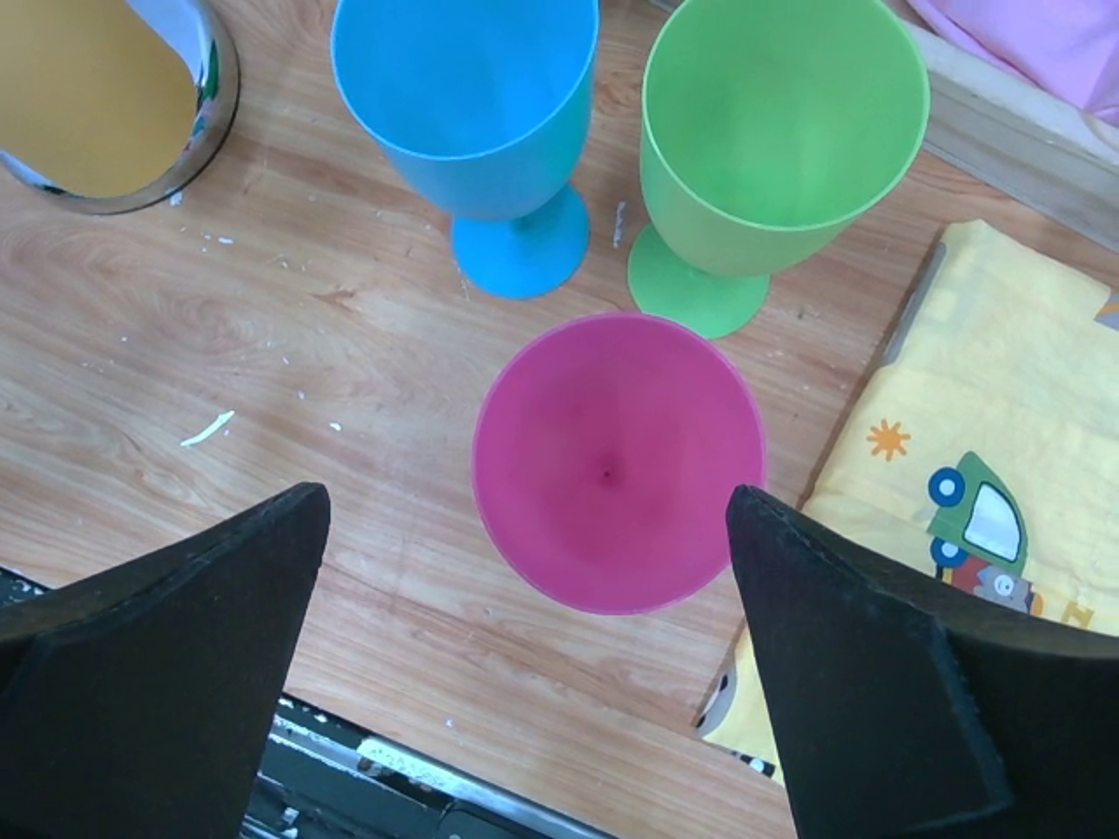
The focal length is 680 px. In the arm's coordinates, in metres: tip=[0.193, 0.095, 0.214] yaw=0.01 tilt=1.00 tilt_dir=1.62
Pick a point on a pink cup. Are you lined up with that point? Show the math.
Pink cup: pixel (619, 432)
Spot straight below the gripper: (548, 504)
Error right in the image ≈ 0.026 m
Error up in the image ≈ 0.028 m
Image right, in the arm's axes = (cos(yaw), sin(yaw)) = (cos(0.01), sin(0.01)) = (1.000, 0.010)
Image up, in the arm's axes = (-sin(yaw), cos(yaw)) = (-0.010, 1.000)
Move = error right * image right + error up * image up = 0.026 * (1.000, 0.010) + 0.028 * (-0.010, 1.000) = (0.026, 0.028) m
Goal = tip + move = (0.193, 0.095) + (0.026, 0.028) = (0.219, 0.123) m
Length of the move = sqrt(0.026^2 + 0.028^2) = 0.038 m
Lined up (within 0.02 m)? 0.038 >= 0.02, so no
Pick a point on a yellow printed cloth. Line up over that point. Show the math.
Yellow printed cloth: pixel (973, 464)
Spot straight below the gripper: (548, 504)
Error right in the image ≈ 0.200 m
Error up in the image ≈ 0.019 m
Image right, in the arm's axes = (cos(yaw), sin(yaw)) = (cos(0.01), sin(0.01)) = (1.000, 0.010)
Image up, in the arm's axes = (-sin(yaw), cos(yaw)) = (-0.010, 1.000)
Move = error right * image right + error up * image up = 0.200 * (1.000, 0.010) + 0.019 * (-0.010, 1.000) = (0.200, 0.021) m
Goal = tip + move = (0.193, 0.095) + (0.200, 0.021) = (0.393, 0.116) m
Length of the move = sqrt(0.200^2 + 0.021^2) = 0.201 m
Lined up before moving (within 0.02 m)? 0.201 >= 0.02, so no
